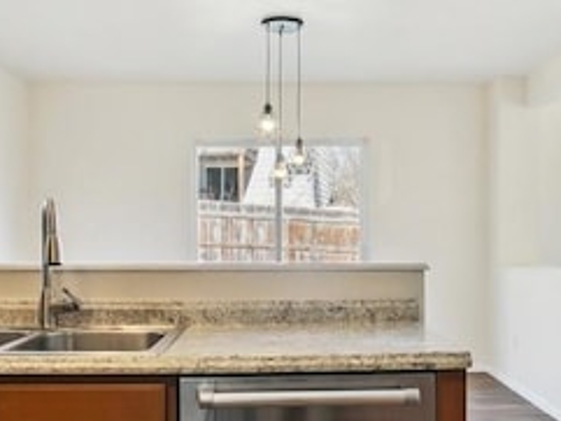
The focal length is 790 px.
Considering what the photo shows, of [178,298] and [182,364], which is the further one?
[178,298]

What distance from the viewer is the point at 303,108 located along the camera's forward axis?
6.94 metres

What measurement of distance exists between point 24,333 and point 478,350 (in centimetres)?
503

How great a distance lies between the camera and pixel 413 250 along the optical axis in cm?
682

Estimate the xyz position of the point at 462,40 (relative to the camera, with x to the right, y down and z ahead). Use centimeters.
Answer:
(123, -115, 537)

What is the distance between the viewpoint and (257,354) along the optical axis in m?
1.90

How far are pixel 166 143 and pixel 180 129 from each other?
0.17 m

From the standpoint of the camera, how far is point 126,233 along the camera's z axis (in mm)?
6944

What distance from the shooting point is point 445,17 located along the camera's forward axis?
4.80 metres

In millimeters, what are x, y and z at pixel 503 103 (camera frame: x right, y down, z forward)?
(1845, -876, 6491)

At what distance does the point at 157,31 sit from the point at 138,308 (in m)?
3.06

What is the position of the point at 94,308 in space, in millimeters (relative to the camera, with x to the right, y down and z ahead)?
(-599, 318, 2553)

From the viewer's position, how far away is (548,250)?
21.6 ft

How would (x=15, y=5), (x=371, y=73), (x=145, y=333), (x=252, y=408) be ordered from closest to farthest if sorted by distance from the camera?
(x=252, y=408), (x=145, y=333), (x=15, y=5), (x=371, y=73)

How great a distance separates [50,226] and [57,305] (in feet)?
0.86

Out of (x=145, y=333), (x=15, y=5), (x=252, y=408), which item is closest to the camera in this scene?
(x=252, y=408)

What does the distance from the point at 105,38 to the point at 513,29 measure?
106 inches

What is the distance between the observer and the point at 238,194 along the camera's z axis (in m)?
7.05

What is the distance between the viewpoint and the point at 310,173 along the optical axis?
702 cm

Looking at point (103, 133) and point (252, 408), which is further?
point (103, 133)

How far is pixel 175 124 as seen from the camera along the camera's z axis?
7.01 metres

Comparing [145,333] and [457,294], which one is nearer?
[145,333]

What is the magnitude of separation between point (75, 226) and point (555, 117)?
13.9 feet
